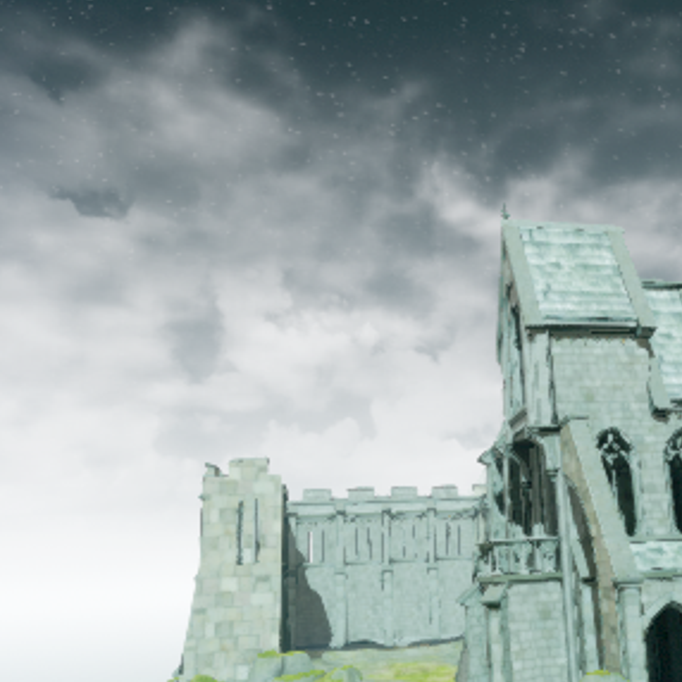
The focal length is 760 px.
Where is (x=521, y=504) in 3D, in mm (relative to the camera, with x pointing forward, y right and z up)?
(34156, 8418, -7808)

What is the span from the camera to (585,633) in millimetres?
24966

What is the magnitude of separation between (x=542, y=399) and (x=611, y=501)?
5.39 meters

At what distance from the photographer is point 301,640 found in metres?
59.3

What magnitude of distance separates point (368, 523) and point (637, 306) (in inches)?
1503

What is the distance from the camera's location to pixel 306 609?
60.2m

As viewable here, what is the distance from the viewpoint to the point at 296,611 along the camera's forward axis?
197 feet

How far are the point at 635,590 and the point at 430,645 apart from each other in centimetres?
4171

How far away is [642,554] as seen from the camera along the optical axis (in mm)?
26341

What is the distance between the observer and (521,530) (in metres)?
33.8

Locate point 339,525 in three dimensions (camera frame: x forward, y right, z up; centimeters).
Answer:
(6214, 26, -1535)

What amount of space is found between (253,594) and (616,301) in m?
30.1

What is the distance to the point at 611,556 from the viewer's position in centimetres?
2245

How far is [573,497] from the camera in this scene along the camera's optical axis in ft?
89.2

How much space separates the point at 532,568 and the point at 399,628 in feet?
100

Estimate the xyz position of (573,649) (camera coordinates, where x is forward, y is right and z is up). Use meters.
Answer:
(25.66, 8.34, -11.31)

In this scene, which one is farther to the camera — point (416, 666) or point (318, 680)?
point (416, 666)

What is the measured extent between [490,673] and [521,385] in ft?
38.4

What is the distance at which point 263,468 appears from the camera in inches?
2004
